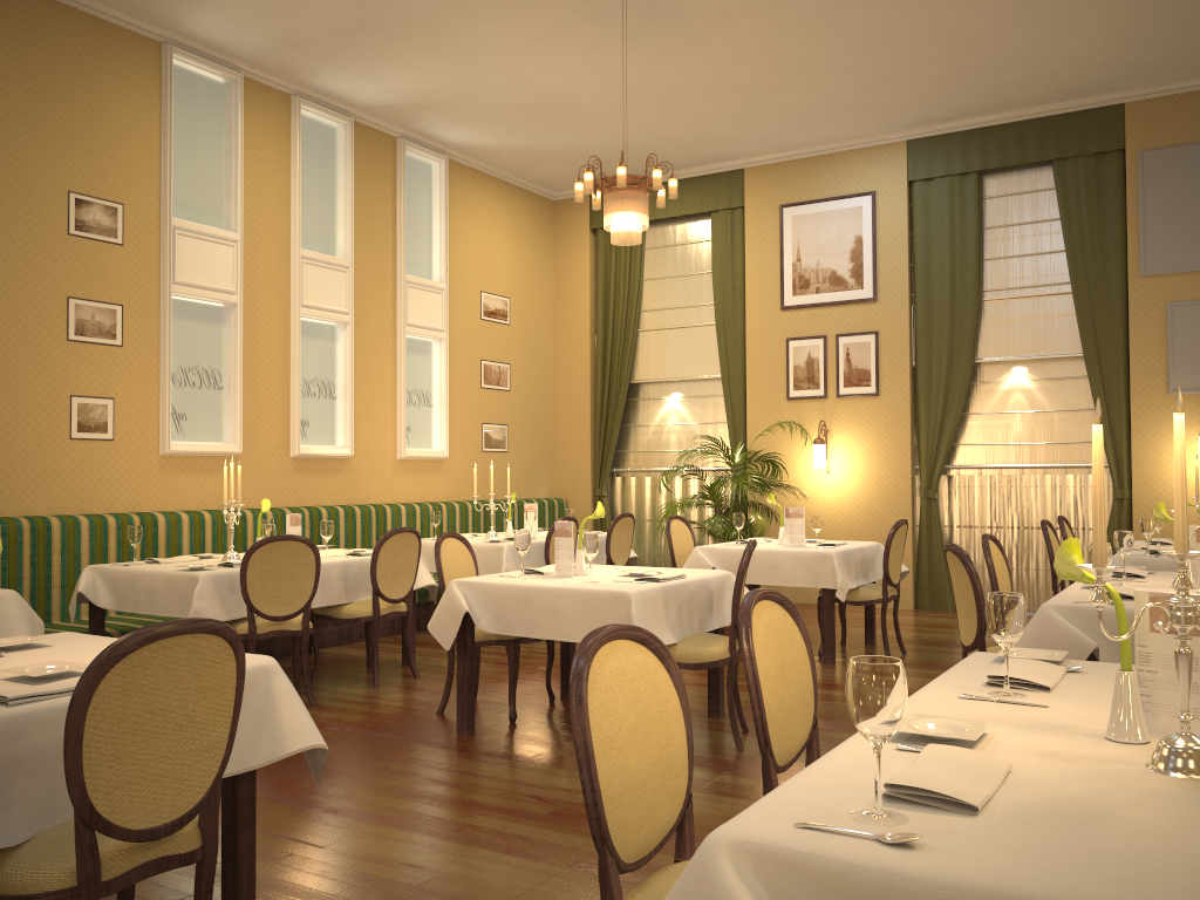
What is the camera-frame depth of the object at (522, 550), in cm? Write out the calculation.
Edges: (522, 528), (522, 577)
Real span parallel to the image plane ≈ 24.7 cm
Span in the image = 577 - 528 = 49 px
Focal length ≈ 1040 px
Depth = focal length × real span / span in the image = 1040 × 24.7 / 49 = 524.2 cm
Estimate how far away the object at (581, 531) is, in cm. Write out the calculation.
Edges: (597, 500), (581, 568)
Real span parallel to the image plane ≈ 35.3 cm
Span in the image = √((597 - 581)² + (568 - 500)²) = 70 px
Depth = focal length × real span / span in the image = 1040 × 35.3 / 70 = 524.5 cm
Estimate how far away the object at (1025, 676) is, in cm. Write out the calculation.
Edges: (983, 669), (1063, 677)
Real span parallel to the image plane ≈ 19.3 cm
Span in the image = √((1063 - 983)² + (677 - 669)²) = 80 px
Depth = focal length × real span / span in the image = 1040 × 19.3 / 80 = 250.9 cm
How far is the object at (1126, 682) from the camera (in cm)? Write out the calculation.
Edges: (1075, 537), (1138, 743)
Real span parallel to the image plane ≈ 41.1 cm
Span in the image = √((1138 - 1075)² + (743 - 537)²) = 215 px
Depth = focal length × real span / span in the image = 1040 × 41.1 / 215 = 198.8 cm
